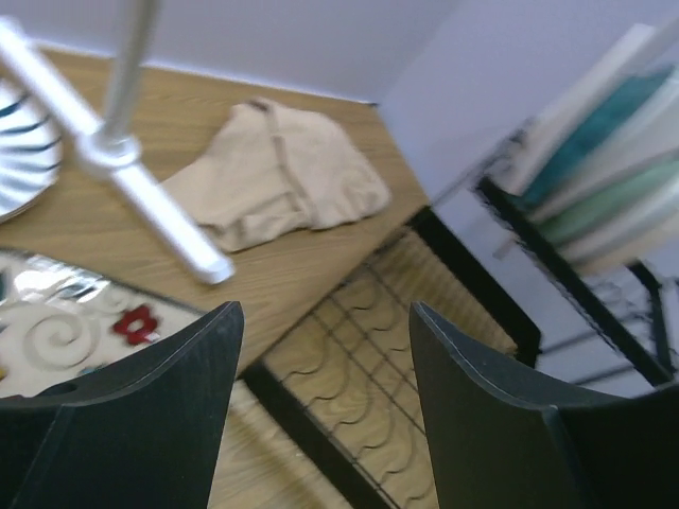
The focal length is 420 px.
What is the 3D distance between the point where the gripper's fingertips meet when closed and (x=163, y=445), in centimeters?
7.3

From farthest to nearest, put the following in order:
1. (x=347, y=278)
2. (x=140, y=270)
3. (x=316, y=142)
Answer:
(x=316, y=142) → (x=347, y=278) → (x=140, y=270)

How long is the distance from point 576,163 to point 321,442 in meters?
0.318

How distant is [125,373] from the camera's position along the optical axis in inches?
3.27

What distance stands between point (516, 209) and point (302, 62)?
49.7 cm

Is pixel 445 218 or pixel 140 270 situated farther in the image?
pixel 445 218

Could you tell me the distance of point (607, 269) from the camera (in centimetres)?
36.3

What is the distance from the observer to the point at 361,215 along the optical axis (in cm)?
64.0

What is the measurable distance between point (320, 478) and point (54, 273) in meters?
0.308

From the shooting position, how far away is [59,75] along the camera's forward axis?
1.570 ft

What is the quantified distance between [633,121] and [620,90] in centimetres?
4.0

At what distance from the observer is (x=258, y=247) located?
0.512 meters

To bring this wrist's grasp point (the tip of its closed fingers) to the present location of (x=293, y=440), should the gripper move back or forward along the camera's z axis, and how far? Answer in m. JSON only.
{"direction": "forward", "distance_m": 0.230}

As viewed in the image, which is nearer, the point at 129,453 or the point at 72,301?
the point at 129,453

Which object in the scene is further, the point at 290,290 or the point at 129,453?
the point at 290,290

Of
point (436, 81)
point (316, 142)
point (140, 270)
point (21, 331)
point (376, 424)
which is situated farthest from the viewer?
point (436, 81)

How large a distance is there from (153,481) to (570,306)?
2.511ft

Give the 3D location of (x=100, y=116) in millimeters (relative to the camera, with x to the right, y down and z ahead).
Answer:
(-283, -168, 480)

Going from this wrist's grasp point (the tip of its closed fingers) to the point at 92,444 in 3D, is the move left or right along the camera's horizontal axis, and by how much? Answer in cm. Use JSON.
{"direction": "left", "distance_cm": 3.1}

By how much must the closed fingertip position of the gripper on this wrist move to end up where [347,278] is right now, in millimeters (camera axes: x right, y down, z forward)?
(13, 5, 380)

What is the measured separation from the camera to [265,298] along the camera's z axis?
480 mm

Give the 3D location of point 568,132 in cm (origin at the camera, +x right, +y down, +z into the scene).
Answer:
(19.0, -10.7, 34.6)

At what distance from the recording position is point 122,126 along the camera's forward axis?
1.343 ft

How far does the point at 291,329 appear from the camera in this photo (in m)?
0.442

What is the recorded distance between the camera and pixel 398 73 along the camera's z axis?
0.851m

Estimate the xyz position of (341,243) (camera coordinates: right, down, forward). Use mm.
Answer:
(-2, -23, 601)

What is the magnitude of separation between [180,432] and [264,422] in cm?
33.3
